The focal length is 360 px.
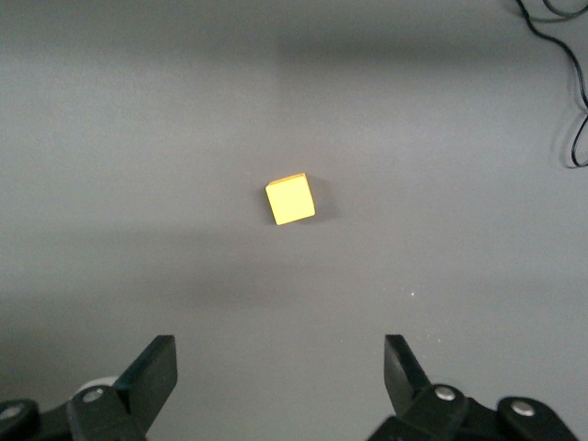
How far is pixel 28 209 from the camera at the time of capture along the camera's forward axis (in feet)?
1.627

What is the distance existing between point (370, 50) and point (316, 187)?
0.184 m

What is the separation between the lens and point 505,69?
443 mm

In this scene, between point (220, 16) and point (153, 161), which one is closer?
point (220, 16)

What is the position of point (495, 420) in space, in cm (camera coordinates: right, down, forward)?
(5.6, 5.6, 9.9)

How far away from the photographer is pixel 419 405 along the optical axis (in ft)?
0.330

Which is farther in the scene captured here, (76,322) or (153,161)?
(76,322)

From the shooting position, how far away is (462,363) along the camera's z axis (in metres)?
0.533

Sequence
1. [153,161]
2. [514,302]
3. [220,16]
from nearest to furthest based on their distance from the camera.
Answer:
[220,16] < [153,161] < [514,302]

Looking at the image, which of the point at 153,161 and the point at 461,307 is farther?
the point at 461,307

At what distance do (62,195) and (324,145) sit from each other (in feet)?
1.212

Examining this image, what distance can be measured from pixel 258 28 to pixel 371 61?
14.7 centimetres

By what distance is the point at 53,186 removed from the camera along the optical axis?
48.8 centimetres

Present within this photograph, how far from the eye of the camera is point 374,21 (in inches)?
17.13

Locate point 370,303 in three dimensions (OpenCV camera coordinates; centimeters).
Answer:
(10.8, 11.8, 51.5)

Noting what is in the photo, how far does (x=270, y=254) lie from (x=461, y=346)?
31.7 cm

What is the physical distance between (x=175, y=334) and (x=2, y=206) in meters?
0.304

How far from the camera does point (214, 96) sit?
18.01 inches

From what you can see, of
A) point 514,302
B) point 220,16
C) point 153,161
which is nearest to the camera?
point 220,16

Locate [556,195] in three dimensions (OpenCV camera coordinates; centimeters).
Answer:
(35.1, -3.6, 47.5)

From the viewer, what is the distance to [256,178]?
18.85 inches

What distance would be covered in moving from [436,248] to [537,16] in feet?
1.019

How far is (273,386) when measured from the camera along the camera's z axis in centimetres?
54.8
